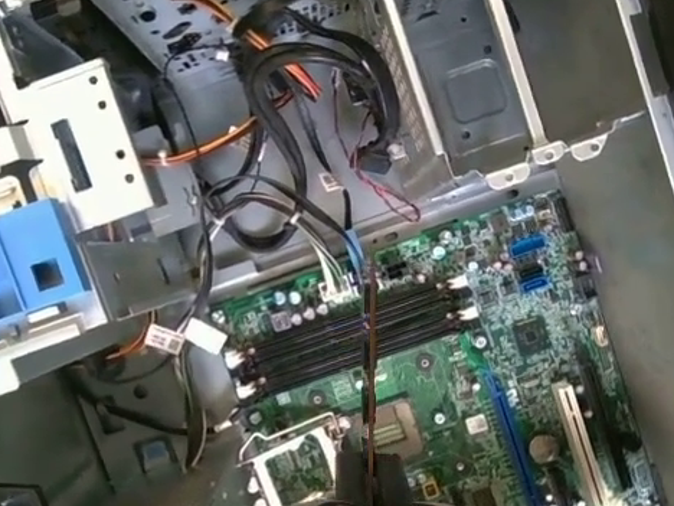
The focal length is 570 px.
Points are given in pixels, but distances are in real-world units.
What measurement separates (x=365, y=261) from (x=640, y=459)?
8.98 inches

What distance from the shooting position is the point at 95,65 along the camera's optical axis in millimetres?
222

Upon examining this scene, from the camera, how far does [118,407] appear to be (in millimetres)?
379

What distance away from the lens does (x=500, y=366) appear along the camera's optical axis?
0.371 m

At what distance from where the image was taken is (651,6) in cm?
21.5

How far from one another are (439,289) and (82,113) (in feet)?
0.754

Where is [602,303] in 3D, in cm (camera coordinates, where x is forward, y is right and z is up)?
(36.7, 17.2, -3.3)

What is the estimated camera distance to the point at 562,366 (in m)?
0.369

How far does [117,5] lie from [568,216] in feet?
0.928

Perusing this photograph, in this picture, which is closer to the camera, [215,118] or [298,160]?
[298,160]

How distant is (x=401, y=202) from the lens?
0.378 m

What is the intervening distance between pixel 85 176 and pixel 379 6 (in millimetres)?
142

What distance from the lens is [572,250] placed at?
36.6cm

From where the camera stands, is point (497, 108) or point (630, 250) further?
point (497, 108)

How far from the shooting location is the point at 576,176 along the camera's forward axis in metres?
0.349

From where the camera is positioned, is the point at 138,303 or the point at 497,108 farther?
the point at 497,108

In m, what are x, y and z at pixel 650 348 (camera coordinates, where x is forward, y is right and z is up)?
(0.327, 0.181, -0.055)
